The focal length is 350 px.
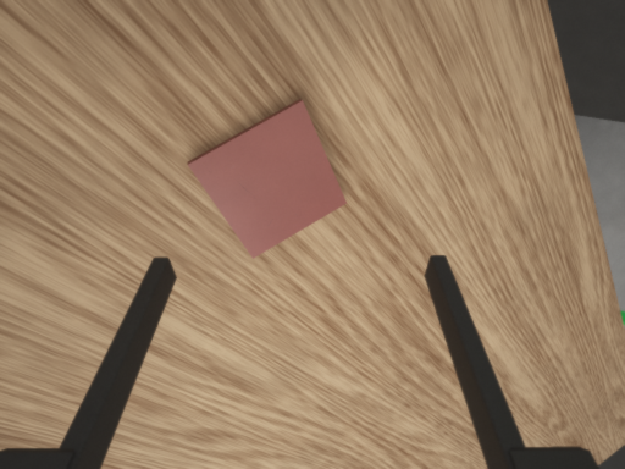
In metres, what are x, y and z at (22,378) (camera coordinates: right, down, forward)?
(-0.175, 0.087, 0.209)

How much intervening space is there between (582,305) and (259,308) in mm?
382

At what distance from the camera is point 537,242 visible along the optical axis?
1.041ft

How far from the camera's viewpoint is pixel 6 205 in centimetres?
16.7

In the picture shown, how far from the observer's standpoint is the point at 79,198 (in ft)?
0.577

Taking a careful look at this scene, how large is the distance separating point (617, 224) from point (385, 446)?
225.9 centimetres

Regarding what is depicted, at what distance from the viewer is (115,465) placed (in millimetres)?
266

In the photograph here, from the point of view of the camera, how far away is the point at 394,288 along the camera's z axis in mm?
282

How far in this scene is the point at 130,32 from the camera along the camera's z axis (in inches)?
6.03

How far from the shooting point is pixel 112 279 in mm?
200

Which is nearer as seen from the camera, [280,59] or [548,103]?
[280,59]

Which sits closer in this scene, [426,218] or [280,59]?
[280,59]

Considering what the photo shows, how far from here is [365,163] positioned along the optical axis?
0.726 ft

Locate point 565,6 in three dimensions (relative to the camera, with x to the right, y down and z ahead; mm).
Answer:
(662, -595, 902)

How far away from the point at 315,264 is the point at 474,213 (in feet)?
0.442

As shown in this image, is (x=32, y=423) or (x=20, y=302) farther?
(x=32, y=423)

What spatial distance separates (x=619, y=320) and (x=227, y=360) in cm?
49.8
